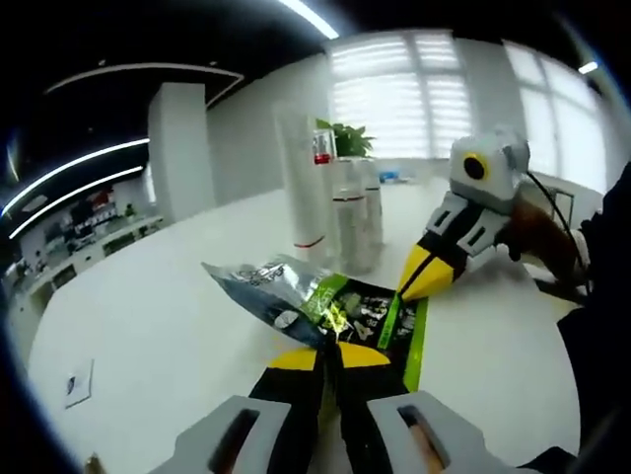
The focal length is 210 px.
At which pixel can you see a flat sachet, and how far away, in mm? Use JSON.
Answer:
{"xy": [325, 306], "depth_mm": 142}

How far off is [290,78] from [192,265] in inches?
116.32

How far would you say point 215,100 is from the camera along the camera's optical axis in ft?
8.63

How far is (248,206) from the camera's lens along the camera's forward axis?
819mm

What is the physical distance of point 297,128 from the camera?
7.42 inches

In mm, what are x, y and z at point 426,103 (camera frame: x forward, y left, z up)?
(1649, -1092, 1583)

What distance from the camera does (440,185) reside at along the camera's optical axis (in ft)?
2.89

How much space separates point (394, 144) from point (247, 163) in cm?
217.0

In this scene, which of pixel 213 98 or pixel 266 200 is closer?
pixel 266 200

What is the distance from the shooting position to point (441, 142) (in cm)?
177.5

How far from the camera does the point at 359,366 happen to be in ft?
0.25

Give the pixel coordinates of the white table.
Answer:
[148,326]

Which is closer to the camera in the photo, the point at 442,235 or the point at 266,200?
the point at 442,235

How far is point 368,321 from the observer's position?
0.482 feet

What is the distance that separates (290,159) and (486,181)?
0.19m

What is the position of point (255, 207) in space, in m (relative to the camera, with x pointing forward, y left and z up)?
(0.757, 0.266, 0.160)

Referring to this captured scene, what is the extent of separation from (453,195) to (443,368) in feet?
0.57

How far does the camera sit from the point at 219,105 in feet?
8.88

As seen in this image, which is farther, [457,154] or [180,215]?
[180,215]

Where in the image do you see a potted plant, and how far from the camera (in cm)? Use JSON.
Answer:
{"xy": [345, 138], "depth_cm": 87.3}
